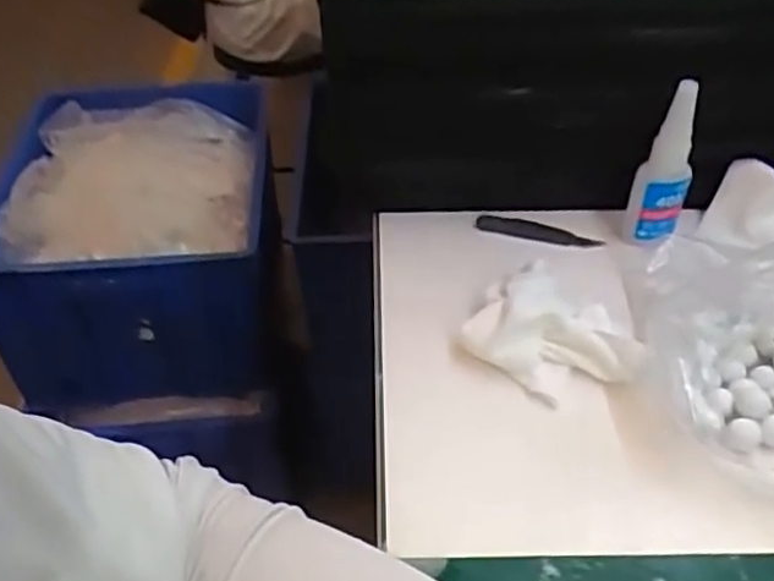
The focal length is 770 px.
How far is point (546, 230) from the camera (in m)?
0.505
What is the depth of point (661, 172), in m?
0.461
